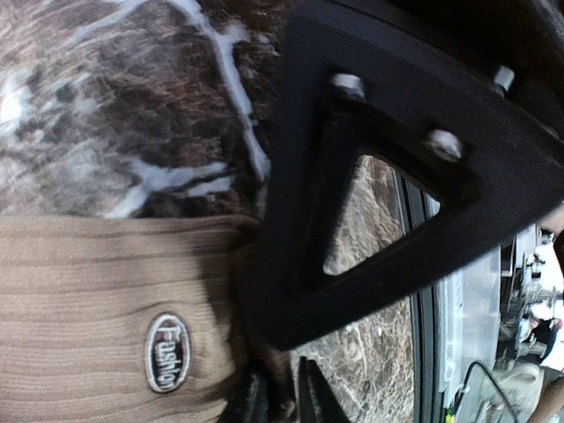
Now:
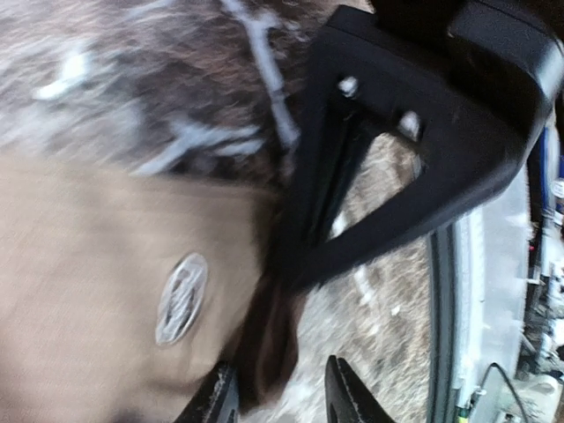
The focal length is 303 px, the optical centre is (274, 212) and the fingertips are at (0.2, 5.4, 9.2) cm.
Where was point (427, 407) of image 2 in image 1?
[414, 415]
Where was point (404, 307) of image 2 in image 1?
[388, 326]
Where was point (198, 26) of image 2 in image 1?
[155, 46]
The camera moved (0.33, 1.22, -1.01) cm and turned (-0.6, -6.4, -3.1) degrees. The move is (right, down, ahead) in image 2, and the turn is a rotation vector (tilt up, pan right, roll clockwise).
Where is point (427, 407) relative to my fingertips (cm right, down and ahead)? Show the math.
In image 1: (414, 415)
Lens distortion: too large to triangulate
Depth: about 20.0 cm
Right of the camera: about 13.2 cm
Down from the camera: about 16.8 cm
Offset = (right, down, depth) - fingertips = (13.2, 16.8, 20.0) - (0.2, 5.4, 9.2) = (13.0, 11.4, 10.8) cm
Would the fingertips close on that exact spot? no
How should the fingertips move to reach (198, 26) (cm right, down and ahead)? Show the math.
In image 1: (155, 46)
Lens distortion: too large to triangulate
Depth: about 9.1 cm
Right of the camera: about -2.7 cm
Down from the camera: about -6.6 cm
Offset = (right, down, depth) - fingertips = (-2.7, -6.6, 9.1) - (0.2, 5.4, 9.2) = (-2.9, -12.0, -0.1) cm
Would the fingertips close on that exact spot? no
